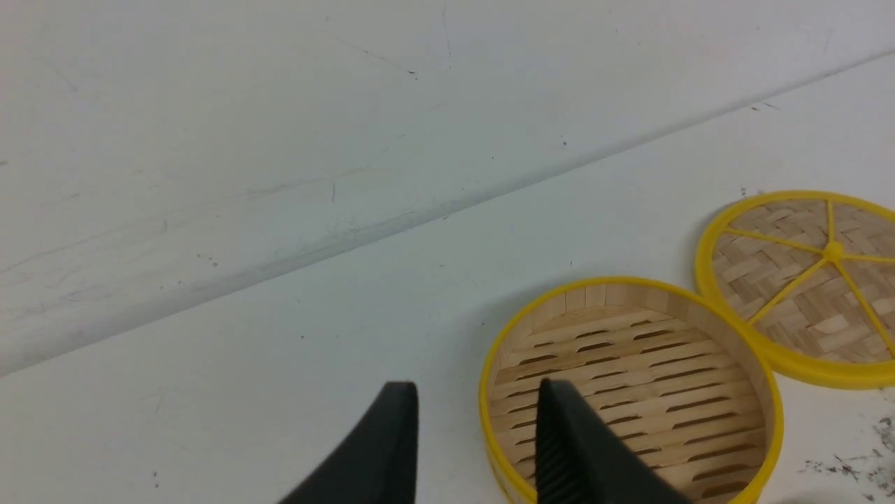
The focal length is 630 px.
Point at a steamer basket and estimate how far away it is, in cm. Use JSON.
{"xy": [626, 337], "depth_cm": 56.5}
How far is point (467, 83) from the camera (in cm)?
65.6
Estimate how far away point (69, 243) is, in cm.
63.6
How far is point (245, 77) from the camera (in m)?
0.574
